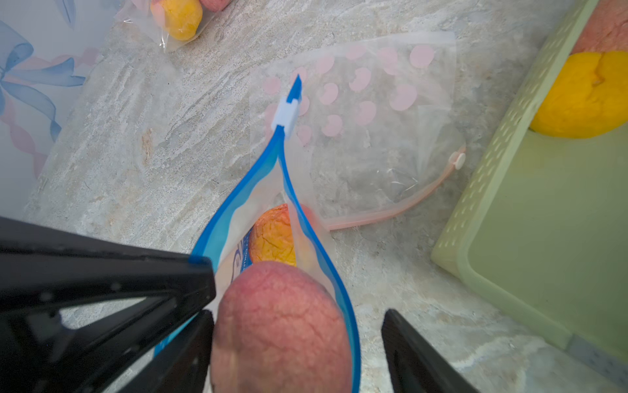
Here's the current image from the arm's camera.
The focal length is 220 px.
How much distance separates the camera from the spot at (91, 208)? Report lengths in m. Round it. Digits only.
0.33
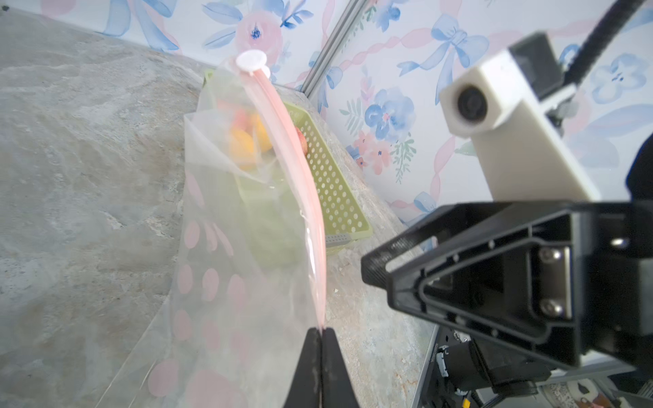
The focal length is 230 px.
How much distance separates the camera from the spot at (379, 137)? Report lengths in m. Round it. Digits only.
0.71
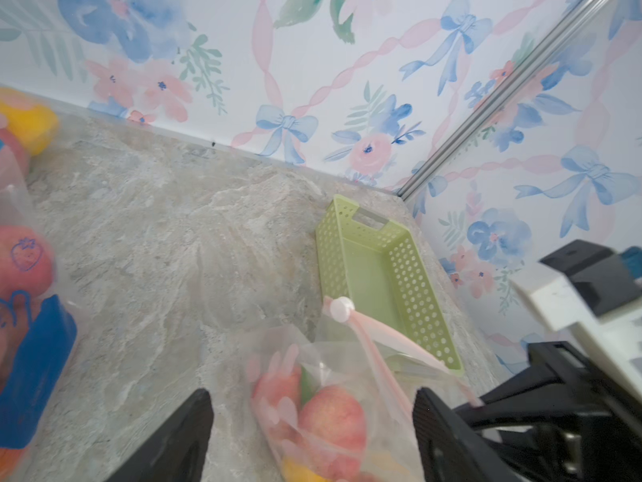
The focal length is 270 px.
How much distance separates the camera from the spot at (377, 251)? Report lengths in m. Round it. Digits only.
0.63
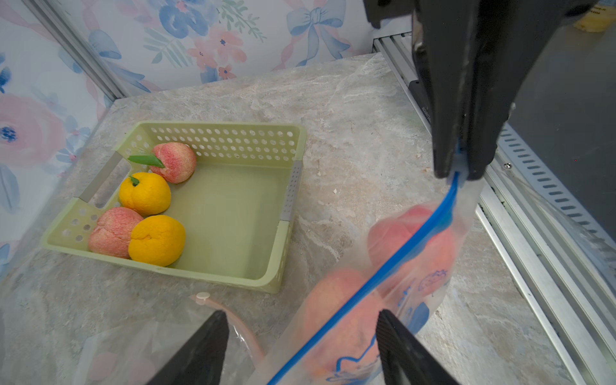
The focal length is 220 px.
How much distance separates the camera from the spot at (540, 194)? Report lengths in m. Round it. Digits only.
0.30
